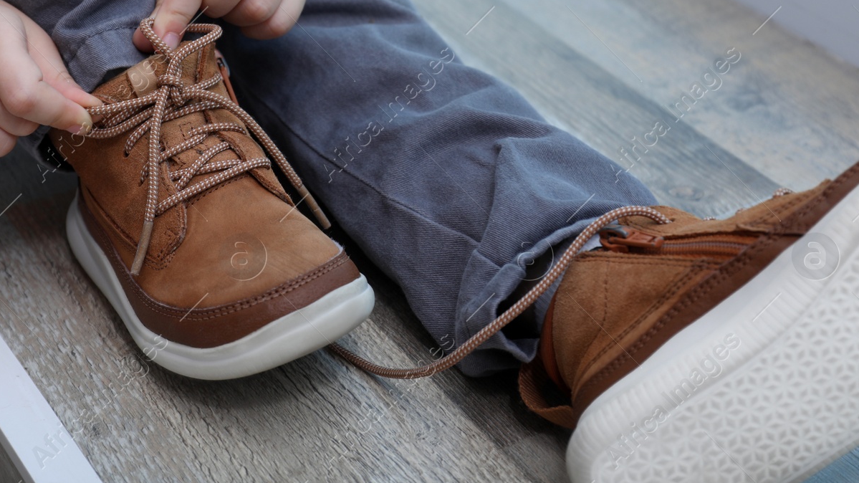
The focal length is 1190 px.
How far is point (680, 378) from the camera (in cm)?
41.5
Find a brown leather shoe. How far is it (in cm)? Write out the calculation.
Position in the image: (204, 223)
Endpoints: (114, 79), (283, 361)
Size in pixels = sqrt((283 - 114)**2 + (361 - 79)**2) = 329 px
True size ~ 13.2 cm
Depth = focal length * true size / size in pixels = 1190 * 13.2 / 329 = 47.7 cm
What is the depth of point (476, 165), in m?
0.496
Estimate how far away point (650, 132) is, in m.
0.660
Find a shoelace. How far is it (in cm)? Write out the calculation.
Position in the image: (510, 312)
Endpoints: (380, 375), (655, 209)
Size in pixels = sqrt((655 - 380)**2 + (375 - 209)**2) = 321 px
True size ~ 12.3 cm
Depth = focal length * true size / size in pixels = 1190 * 12.3 / 321 = 45.6 cm
